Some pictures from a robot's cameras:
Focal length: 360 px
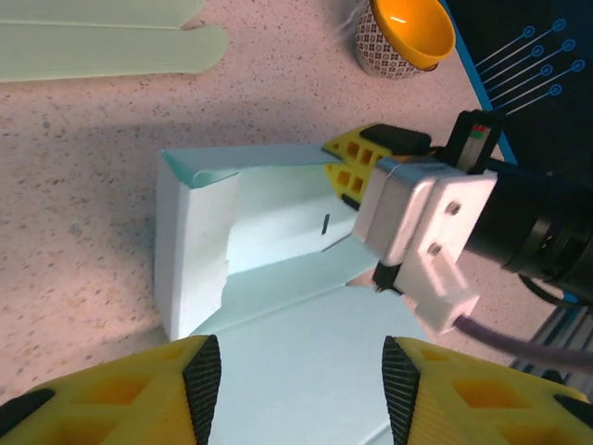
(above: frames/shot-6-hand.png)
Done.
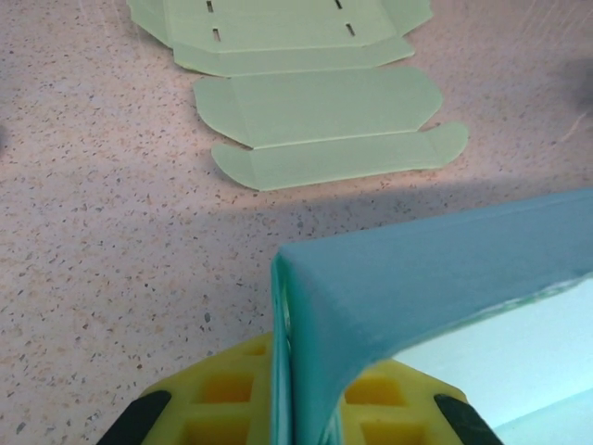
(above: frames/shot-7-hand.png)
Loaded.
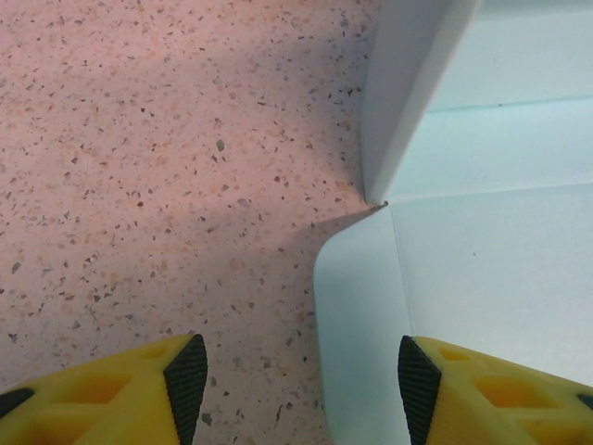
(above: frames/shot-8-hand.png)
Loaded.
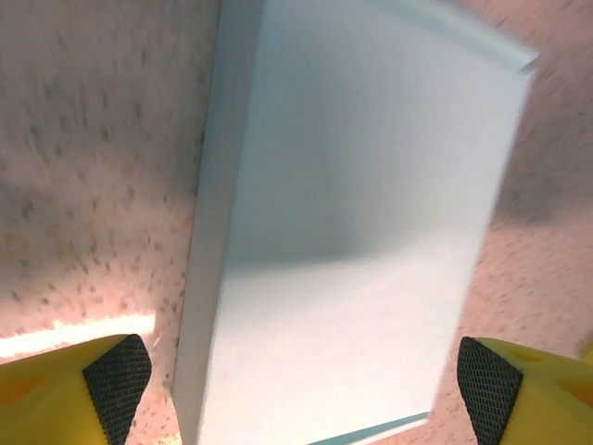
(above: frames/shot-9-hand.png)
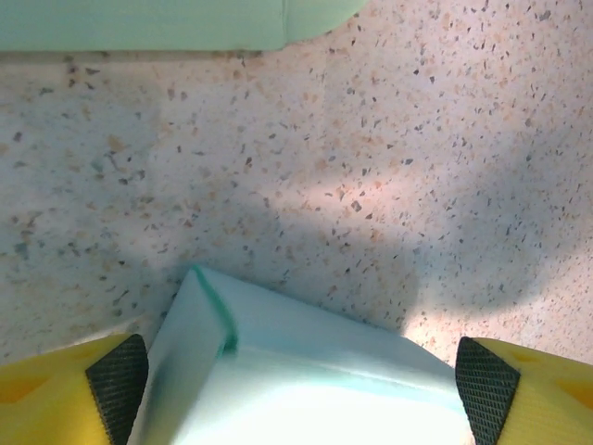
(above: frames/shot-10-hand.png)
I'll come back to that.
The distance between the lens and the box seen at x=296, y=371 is 8 centimeters.
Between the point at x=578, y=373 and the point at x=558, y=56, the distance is 16 centimeters.
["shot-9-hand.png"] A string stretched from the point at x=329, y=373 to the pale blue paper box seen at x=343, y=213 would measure 5 centimeters.
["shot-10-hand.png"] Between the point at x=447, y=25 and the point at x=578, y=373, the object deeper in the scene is the point at x=447, y=25.
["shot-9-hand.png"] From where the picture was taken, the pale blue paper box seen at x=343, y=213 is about 11 centimeters away.
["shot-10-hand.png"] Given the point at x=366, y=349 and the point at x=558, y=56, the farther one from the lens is the point at x=558, y=56.
